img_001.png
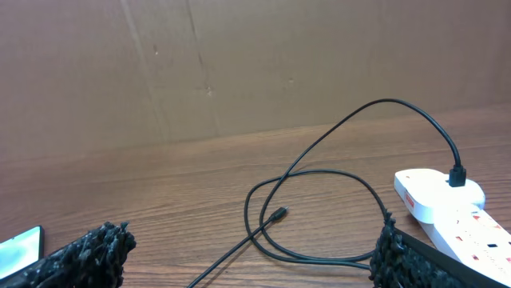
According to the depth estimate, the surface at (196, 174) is 0.509 m from the camera.
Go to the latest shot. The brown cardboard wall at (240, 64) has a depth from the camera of 0.577 m.
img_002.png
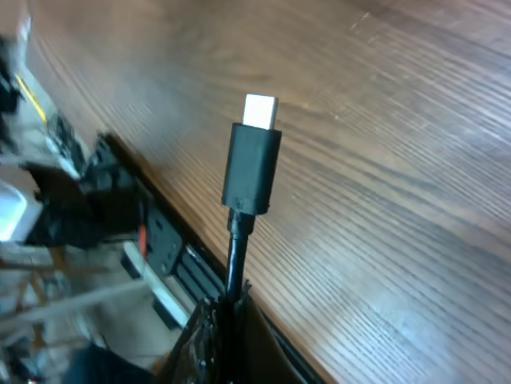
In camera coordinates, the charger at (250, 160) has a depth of 0.084 m.
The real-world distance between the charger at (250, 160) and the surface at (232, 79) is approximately 0.306 m.
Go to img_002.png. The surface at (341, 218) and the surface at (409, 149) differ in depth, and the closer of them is the surface at (409, 149).
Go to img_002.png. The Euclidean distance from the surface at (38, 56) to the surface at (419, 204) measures 0.797 m.
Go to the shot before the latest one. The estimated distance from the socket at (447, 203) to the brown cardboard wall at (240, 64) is 0.454 m.
